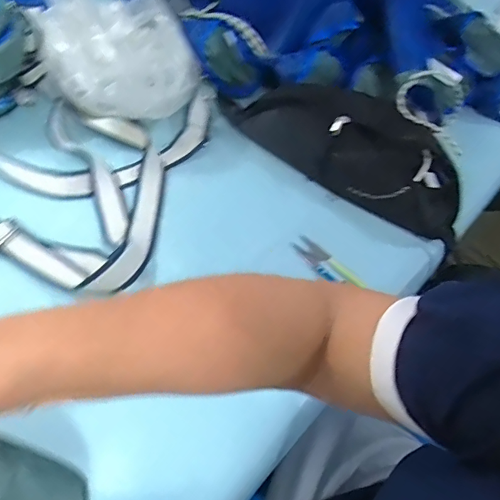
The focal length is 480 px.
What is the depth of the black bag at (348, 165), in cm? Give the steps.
Edges: (218, 96), (456, 216)
Real span ≈ 32.3 cm
Span in the image = √((456 - 218)² + (216 - 96)²) = 267 px
Distance = focal length × real span / span in the image = 480 × 32.3 / 267 = 58.1 cm
